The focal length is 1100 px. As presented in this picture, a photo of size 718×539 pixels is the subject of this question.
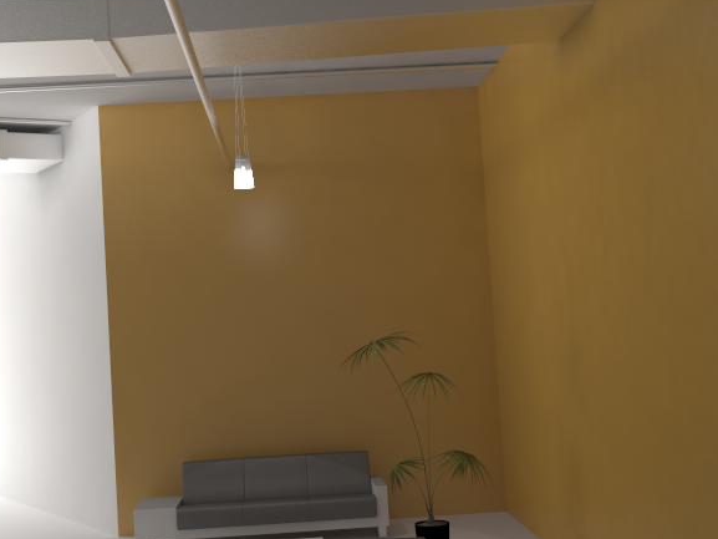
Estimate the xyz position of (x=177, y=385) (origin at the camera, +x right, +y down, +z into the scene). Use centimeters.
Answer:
(-189, 121, 1145)

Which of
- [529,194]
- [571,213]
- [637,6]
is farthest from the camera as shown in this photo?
[529,194]

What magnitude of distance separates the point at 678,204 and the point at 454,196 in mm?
5700

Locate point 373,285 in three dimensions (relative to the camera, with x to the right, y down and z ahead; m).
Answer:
(0.16, 0.17, 11.64)

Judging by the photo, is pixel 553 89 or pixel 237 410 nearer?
pixel 553 89

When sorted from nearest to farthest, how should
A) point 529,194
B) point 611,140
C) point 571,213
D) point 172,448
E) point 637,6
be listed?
point 637,6 < point 611,140 < point 571,213 < point 529,194 < point 172,448

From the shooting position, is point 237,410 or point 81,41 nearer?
point 81,41

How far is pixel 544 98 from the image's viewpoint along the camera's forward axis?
29.4ft

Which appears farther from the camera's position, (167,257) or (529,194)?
(167,257)

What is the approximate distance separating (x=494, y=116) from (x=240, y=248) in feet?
9.68

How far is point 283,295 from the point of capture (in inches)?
456

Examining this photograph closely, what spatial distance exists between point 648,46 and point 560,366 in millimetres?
3257

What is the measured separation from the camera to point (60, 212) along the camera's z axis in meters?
12.6

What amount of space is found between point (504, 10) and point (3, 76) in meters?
3.69

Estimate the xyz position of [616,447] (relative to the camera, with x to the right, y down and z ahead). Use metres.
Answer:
(1.74, 1.21, 7.55)

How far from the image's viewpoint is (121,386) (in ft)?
37.4

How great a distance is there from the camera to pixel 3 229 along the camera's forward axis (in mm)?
14558

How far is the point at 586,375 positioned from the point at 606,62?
2.32 meters

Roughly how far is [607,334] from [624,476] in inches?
37.5

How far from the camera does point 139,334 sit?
11450 millimetres

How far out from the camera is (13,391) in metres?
14.3

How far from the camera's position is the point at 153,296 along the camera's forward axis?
11.5 metres

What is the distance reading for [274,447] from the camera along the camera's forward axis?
37.7 ft
